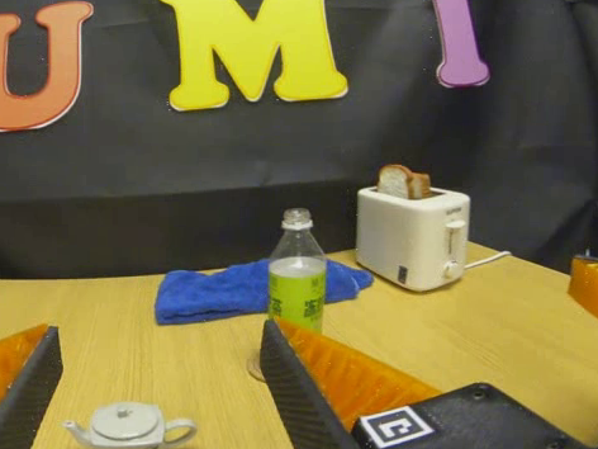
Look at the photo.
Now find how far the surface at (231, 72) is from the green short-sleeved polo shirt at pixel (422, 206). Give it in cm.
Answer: I don't see a green short-sleeved polo shirt.
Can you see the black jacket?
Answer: nope
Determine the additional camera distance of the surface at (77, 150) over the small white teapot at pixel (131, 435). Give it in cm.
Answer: 39.9 cm
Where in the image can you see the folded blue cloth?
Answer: (235, 289)
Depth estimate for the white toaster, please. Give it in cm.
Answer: 60.4 cm
